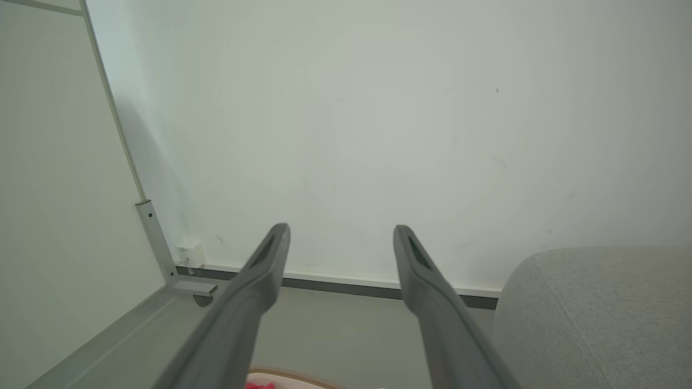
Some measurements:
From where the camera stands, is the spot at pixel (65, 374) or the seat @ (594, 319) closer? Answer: The seat @ (594, 319).
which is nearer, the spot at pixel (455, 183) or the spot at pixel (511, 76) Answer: The spot at pixel (511, 76).
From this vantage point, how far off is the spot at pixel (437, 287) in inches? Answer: About 3.0 inches.
